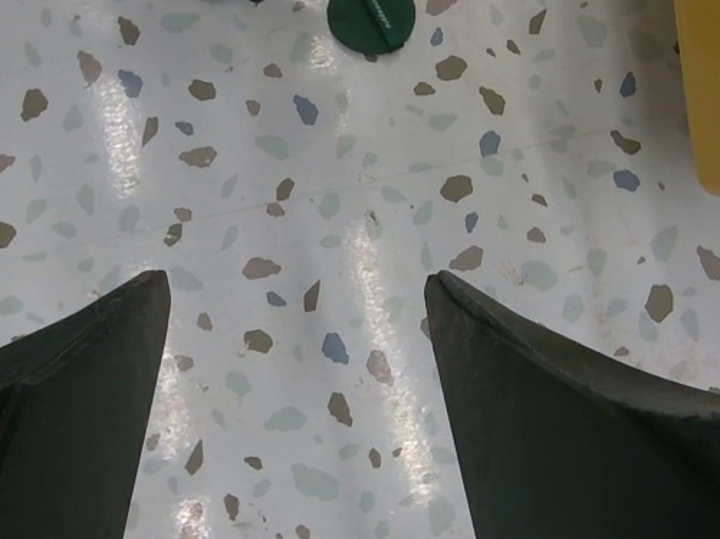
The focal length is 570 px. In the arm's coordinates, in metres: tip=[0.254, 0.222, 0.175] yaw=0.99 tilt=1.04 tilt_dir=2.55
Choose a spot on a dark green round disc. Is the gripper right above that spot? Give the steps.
Dark green round disc: pixel (370, 7)
Where the gripper would land: (291, 299)
Error right in the image: about 0.043 m
Error up in the image: about 0.164 m
Image right, in the arm's axes = (cos(yaw), sin(yaw)) = (cos(0.99), sin(0.99)) = (0.549, 0.836)
Image up, in the arm's axes = (-sin(yaw), cos(yaw)) = (-0.836, 0.549)
Move = error right * image right + error up * image up = 0.043 * (0.549, 0.836) + 0.164 * (-0.836, 0.549) = (-0.113, 0.126) m
Goal = tip + move = (0.254, 0.222) + (-0.113, 0.126) = (0.141, 0.348) m
Distance to move = sqrt((-0.113)^2 + 0.126^2) = 0.169 m
Lined up (within 0.02 m)? 0.169 >= 0.02, so no
